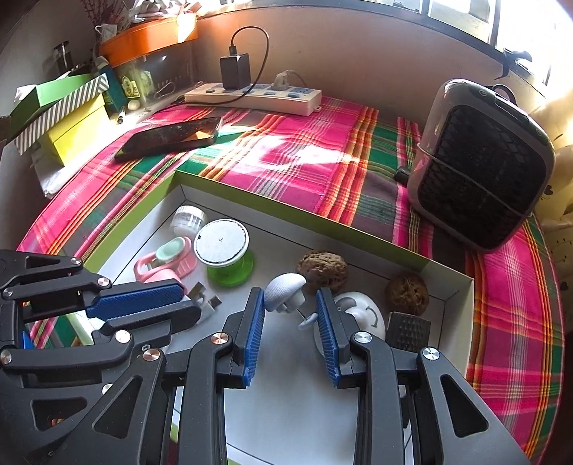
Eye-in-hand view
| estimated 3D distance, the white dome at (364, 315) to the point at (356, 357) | 0.044 m |
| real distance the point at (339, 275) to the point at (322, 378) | 0.061 m |
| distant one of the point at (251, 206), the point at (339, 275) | the point at (251, 206) |
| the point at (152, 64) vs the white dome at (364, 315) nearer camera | the white dome at (364, 315) |
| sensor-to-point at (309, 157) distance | 0.236 m |
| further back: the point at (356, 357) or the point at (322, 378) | the point at (322, 378) |
